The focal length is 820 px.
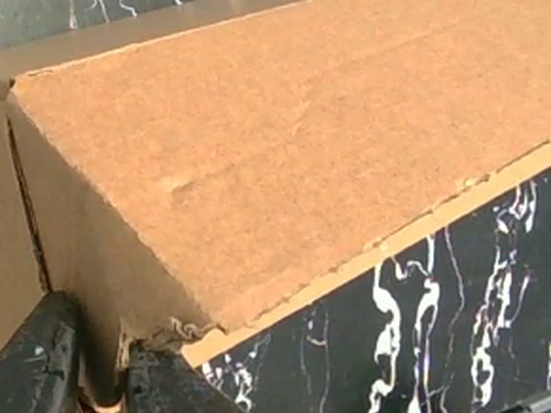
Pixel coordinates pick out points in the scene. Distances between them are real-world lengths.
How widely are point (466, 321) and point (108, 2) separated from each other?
1.126 ft

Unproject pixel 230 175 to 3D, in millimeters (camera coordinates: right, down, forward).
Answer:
(-7, -5, 127)

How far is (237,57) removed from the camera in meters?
0.161

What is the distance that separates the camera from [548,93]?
163 millimetres

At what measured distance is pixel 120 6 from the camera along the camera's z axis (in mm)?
361

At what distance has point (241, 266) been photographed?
0.362 feet

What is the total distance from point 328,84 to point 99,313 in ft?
0.202

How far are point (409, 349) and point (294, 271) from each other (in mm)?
445

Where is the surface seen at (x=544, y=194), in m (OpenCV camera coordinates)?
(0.187, -0.009, 0.636)

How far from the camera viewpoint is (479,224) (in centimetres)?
58.2

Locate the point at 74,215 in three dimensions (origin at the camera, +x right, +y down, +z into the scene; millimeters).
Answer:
(-31, 1, 125)

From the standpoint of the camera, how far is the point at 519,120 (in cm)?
15.3

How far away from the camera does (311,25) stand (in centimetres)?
17.9

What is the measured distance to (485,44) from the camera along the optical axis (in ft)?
0.595

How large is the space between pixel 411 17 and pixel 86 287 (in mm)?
100

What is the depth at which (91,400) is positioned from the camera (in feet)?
0.444
